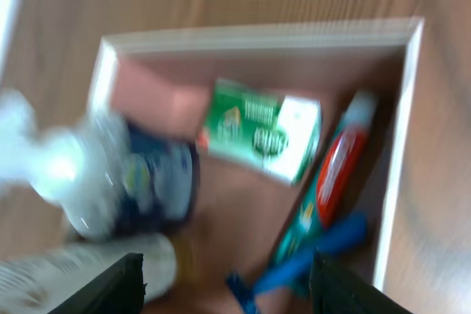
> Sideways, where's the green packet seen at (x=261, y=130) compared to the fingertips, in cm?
Estimate: 3.0 centimeters to the right.
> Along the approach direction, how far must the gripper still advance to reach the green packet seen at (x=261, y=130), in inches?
5.3 inches in the pointing direction.
